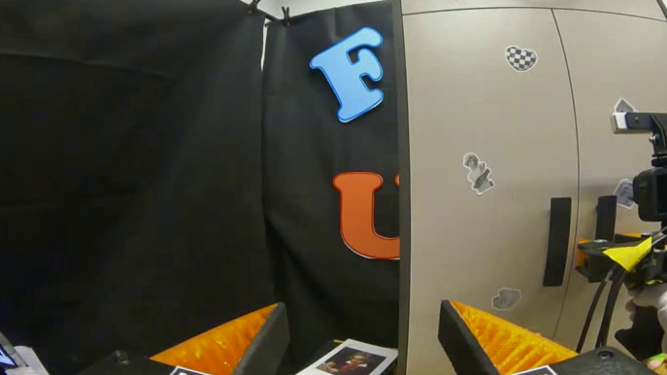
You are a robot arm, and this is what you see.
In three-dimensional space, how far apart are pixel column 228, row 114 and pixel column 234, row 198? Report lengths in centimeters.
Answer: 27.6 centimeters
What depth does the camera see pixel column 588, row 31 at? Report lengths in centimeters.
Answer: 29.7 centimeters
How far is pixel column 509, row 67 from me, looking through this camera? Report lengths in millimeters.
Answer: 359 millimeters
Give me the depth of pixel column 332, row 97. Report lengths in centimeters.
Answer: 96.0 centimeters
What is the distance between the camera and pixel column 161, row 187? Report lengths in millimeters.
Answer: 681 millimeters
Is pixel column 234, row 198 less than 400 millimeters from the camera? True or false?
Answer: false
